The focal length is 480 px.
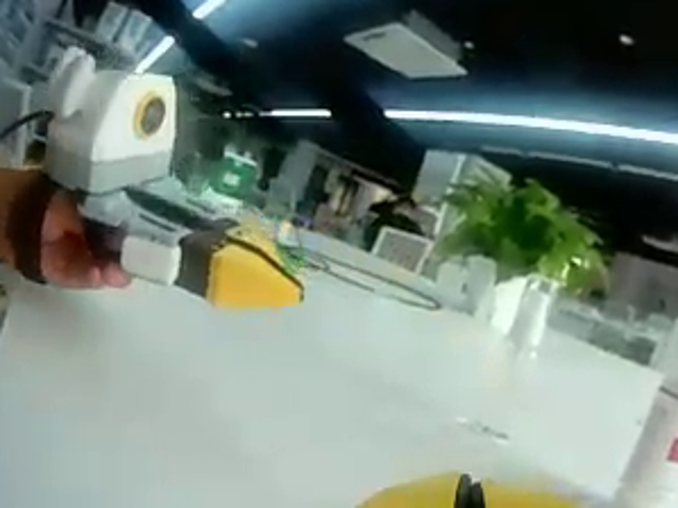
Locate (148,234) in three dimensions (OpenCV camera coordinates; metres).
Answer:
(-0.106, -0.010, 0.250)

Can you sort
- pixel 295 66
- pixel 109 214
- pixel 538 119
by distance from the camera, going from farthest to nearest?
pixel 295 66, pixel 538 119, pixel 109 214

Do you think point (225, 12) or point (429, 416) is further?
point (225, 12)

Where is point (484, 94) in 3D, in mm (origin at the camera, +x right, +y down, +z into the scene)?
(1311, -1523, 4222)

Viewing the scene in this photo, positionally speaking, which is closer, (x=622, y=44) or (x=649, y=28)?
(x=649, y=28)

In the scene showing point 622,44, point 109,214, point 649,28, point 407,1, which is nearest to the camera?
point 109,214

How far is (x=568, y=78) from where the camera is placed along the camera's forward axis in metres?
3.320

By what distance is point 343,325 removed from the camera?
21.99 inches

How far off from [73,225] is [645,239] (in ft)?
17.545

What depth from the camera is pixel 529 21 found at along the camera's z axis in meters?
2.899

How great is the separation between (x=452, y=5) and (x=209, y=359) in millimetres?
3510

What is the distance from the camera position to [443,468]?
0.836 feet

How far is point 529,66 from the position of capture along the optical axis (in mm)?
3446

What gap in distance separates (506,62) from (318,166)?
2506 mm

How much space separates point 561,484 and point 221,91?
6.171 metres

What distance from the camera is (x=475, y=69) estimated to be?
3891 millimetres

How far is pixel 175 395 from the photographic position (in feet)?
0.828

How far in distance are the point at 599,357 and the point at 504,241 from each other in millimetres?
343

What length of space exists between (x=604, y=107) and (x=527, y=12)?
1.199 meters

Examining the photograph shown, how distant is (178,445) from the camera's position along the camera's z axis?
0.665 ft

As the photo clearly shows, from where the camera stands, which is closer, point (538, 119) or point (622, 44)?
point (622, 44)

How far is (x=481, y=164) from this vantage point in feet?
17.056

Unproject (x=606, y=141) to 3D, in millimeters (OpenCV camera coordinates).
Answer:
(2432, -1073, 3883)
